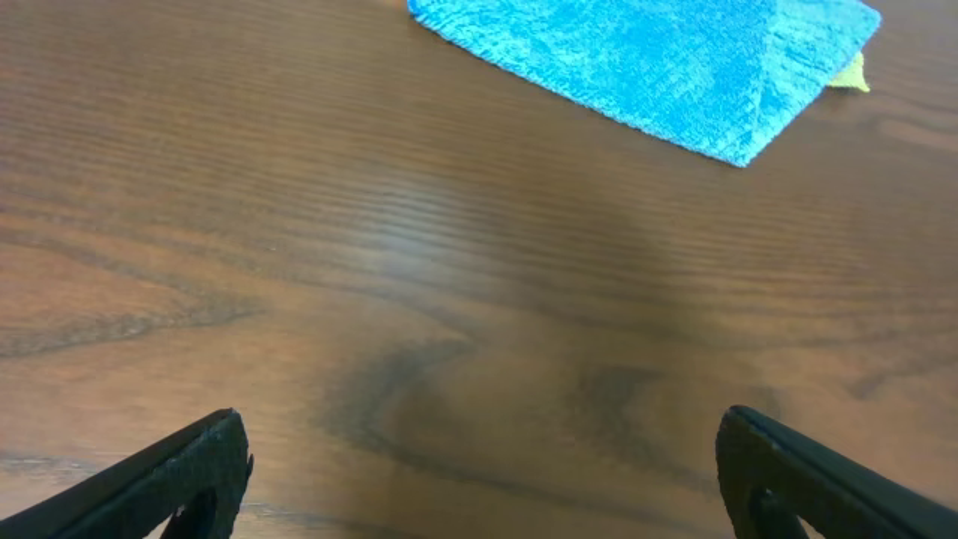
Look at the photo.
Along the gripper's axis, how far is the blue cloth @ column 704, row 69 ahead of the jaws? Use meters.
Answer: 0.209
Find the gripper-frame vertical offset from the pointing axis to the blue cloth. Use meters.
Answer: up: 0.060
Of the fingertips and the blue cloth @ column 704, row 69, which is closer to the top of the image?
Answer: the blue cloth @ column 704, row 69
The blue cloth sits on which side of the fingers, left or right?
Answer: right
